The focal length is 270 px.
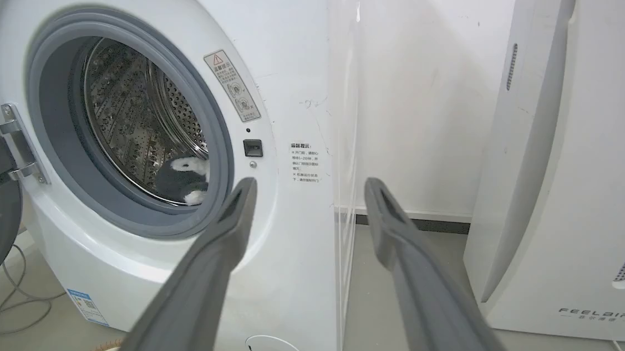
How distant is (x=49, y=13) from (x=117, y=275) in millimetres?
430

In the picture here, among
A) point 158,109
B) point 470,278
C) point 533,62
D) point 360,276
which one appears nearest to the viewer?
point 533,62

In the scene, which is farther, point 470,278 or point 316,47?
point 470,278

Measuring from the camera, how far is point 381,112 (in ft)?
2.51

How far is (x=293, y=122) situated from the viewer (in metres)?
0.28

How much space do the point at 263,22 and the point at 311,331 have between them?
0.44 meters

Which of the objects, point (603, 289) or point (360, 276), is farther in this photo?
point (360, 276)

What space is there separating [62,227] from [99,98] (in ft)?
0.80

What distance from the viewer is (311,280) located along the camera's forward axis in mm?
384

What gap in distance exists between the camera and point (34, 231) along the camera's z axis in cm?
49.7

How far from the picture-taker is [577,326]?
21.20 inches

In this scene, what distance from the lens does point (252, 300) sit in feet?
1.42

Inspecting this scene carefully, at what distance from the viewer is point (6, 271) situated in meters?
0.83

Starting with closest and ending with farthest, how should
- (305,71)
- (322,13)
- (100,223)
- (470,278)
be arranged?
(322,13) < (305,71) < (100,223) < (470,278)

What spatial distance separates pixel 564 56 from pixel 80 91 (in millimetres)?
746

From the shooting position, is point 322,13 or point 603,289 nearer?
point 322,13

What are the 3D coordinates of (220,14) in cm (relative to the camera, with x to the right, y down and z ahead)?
(-8.7, -15.1, 24.9)

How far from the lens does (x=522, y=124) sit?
0.45 meters

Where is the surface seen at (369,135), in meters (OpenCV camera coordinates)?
(0.164, -0.117, 0.806)

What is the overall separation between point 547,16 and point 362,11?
0.40 meters

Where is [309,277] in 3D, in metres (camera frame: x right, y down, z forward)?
(-0.005, 0.141, 0.381)

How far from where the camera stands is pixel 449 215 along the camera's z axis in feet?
2.83

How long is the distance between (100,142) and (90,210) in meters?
0.13
